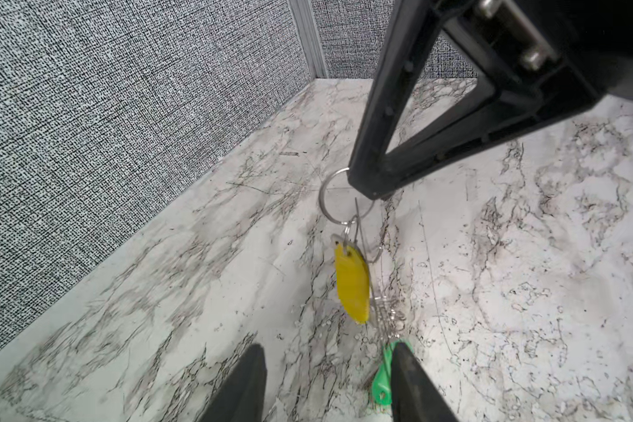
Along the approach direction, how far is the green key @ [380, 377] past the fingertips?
around 9.4 centimeters
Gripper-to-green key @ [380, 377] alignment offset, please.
4.8 centimeters right, then 15.3 centimeters down
